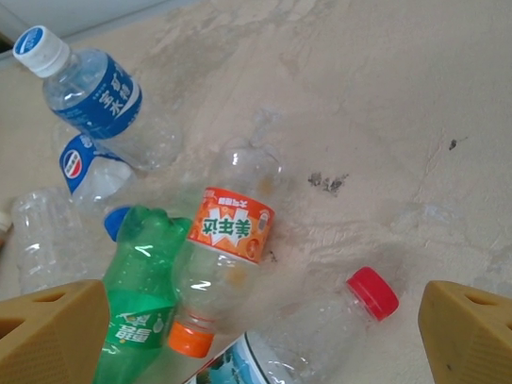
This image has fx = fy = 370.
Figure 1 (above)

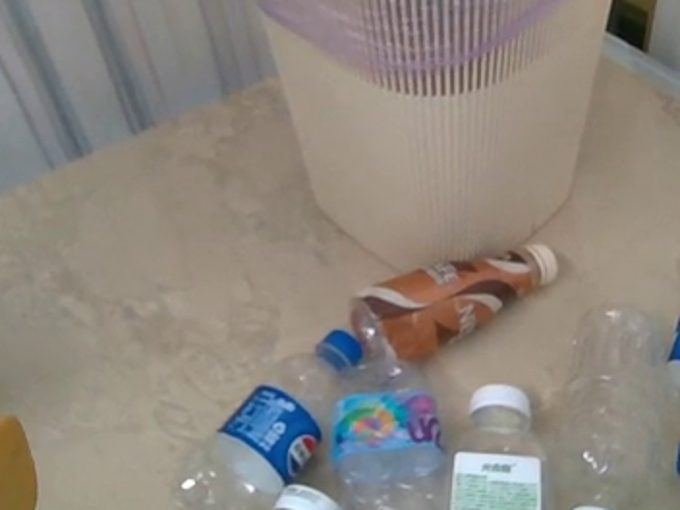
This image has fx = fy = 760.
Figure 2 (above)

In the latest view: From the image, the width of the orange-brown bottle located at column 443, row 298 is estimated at 53 millimeters.
